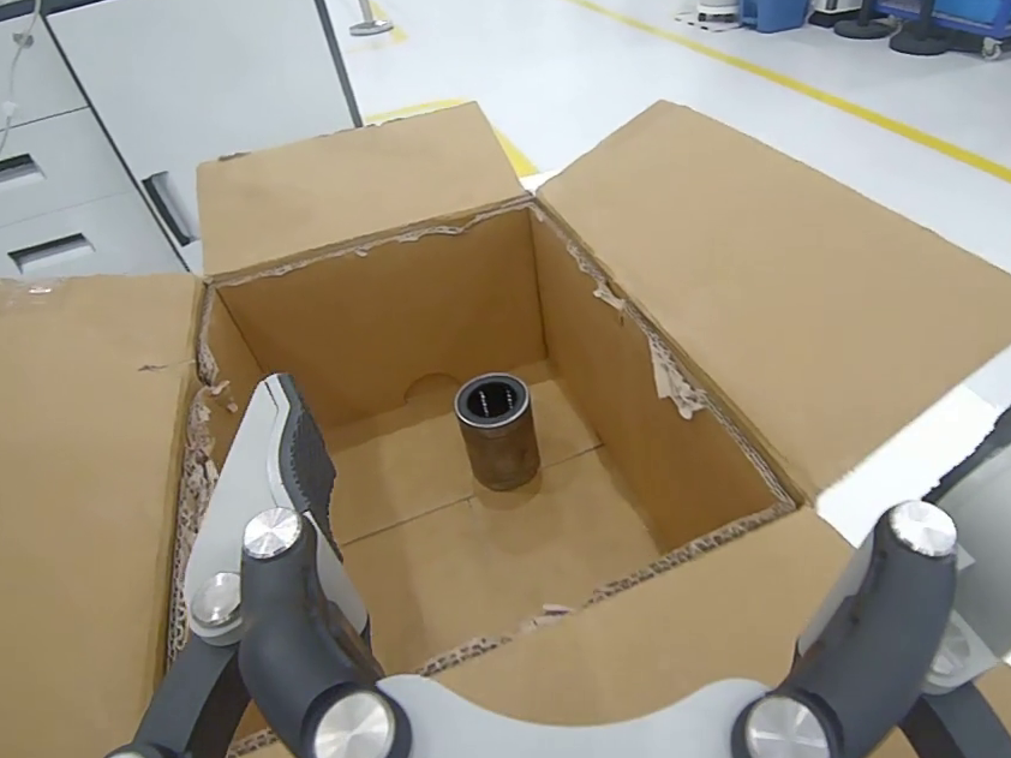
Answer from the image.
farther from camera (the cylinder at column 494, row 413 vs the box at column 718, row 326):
the cylinder
